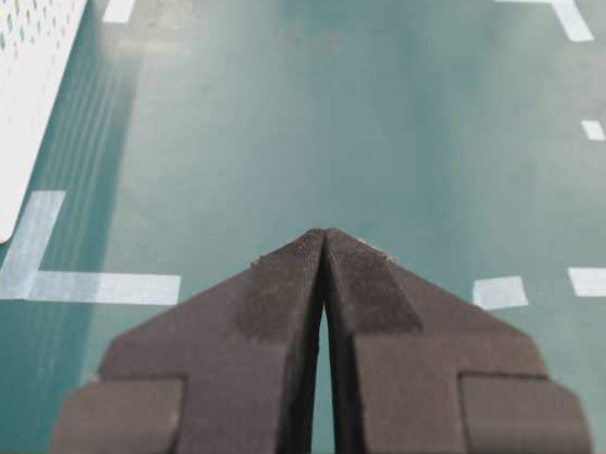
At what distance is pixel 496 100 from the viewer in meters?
0.440

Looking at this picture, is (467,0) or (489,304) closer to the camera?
(489,304)

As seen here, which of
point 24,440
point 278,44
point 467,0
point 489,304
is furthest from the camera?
point 467,0

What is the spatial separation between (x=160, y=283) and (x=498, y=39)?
0.309 metres

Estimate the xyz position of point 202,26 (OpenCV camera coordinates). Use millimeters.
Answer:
(-72, -142, 485)

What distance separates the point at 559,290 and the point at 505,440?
0.948 feet

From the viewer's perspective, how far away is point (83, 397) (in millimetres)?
72

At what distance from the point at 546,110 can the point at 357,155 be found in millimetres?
133

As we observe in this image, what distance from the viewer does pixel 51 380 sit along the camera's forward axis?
0.959 feet

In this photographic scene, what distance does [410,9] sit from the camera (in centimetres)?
51.4

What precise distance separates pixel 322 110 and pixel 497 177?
114 mm

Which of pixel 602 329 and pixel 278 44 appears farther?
pixel 278 44

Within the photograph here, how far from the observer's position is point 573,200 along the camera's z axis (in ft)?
1.251

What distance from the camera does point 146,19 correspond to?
0.489 metres

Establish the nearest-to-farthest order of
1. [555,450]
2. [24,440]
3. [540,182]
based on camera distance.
[555,450] → [24,440] → [540,182]

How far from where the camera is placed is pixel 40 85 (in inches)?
15.26

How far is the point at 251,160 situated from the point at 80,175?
9.5 centimetres

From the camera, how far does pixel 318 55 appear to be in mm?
467

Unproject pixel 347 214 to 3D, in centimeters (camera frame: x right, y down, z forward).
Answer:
(2.4, -0.7, 36.7)

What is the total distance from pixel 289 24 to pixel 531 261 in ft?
0.824

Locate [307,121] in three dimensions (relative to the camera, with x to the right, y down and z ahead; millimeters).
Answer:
(3, -64, 418)

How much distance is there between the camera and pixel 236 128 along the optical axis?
0.410 m

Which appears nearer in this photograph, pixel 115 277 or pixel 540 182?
pixel 115 277
